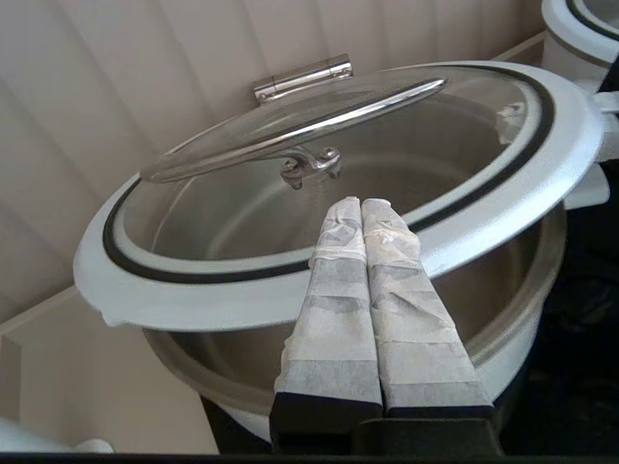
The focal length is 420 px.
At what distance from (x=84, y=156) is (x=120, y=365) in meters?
0.221

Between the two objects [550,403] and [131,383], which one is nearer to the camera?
[550,403]

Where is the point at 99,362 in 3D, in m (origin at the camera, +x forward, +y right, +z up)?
(0.436, -0.214, -0.134)

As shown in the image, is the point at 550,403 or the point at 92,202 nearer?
the point at 550,403

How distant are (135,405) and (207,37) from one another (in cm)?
37.4

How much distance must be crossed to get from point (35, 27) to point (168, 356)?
32.5 cm

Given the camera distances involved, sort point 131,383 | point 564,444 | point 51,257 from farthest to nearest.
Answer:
point 51,257
point 131,383
point 564,444

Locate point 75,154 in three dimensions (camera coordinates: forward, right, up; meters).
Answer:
(0.451, -0.245, 0.082)

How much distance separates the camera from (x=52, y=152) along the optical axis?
0.441 metres

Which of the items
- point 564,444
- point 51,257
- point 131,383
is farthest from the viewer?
point 51,257

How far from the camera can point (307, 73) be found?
0.495m

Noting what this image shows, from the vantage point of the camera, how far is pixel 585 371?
0.323 m

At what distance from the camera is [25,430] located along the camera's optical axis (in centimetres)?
30.7

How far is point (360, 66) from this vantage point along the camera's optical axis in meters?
0.532

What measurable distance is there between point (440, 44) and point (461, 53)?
4.0 centimetres

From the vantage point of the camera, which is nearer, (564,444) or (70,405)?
(564,444)

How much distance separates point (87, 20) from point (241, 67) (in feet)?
0.501

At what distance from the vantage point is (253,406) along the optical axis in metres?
0.233

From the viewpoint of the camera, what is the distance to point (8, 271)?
1.567 feet

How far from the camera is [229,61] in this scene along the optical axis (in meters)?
0.471

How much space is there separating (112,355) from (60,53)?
0.298 m

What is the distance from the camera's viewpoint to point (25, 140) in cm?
42.5

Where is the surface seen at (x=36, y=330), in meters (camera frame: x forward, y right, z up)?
(0.479, -0.305, -0.110)
